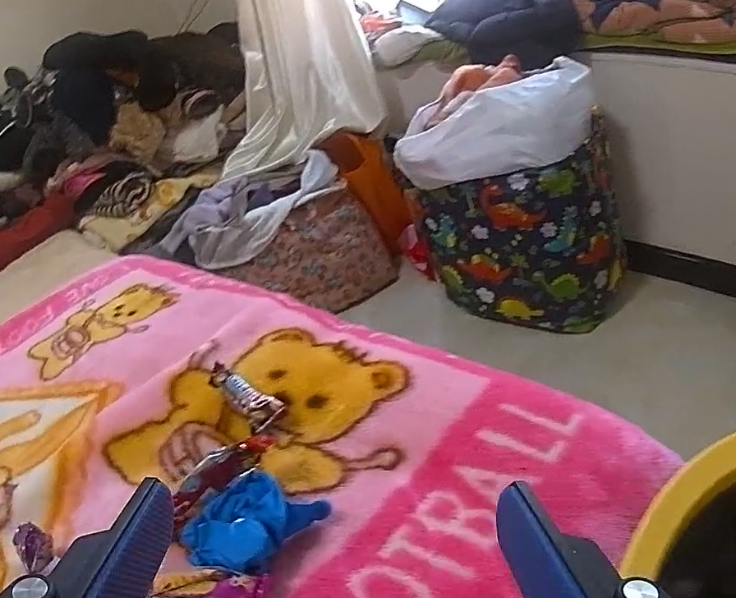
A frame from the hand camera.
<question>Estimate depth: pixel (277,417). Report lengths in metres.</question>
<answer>0.35 m</answer>
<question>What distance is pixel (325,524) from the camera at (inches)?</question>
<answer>11 in</answer>
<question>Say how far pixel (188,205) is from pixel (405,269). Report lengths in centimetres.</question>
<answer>76 cm</answer>
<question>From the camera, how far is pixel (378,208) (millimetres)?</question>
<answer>1644 mm</answer>
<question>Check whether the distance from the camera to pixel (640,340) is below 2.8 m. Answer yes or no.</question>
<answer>yes</answer>
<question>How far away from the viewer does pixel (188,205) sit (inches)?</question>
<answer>64 in</answer>
